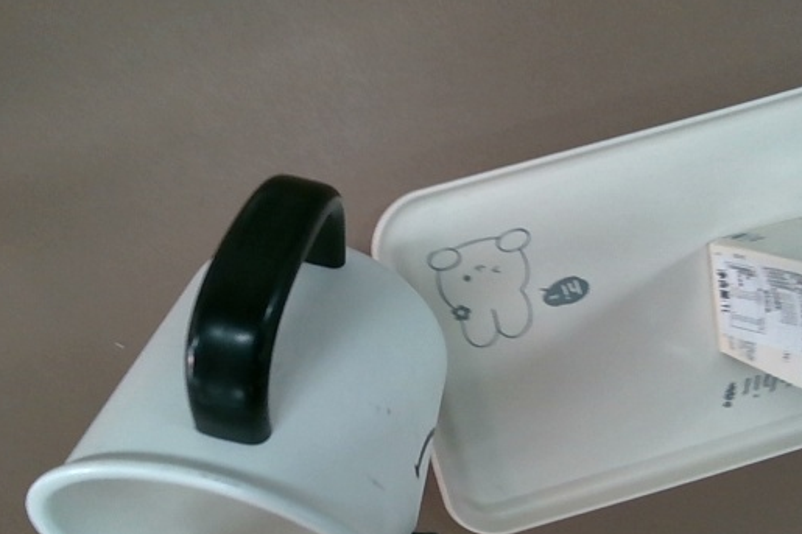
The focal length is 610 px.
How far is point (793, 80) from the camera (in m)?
0.337
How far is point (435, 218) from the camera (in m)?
0.337
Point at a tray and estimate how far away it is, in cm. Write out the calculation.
Location: (559, 267)
Edge pixels: (621, 137), (712, 474)
Size in pixels = √((712 − 621)² + (474 − 137)²) = 349 px
True size ≈ 21.9 cm
Distance from the camera = focal length × true size ÷ size in pixels = 610 × 21.9 ÷ 349 = 38.3 cm
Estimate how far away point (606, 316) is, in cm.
36.1
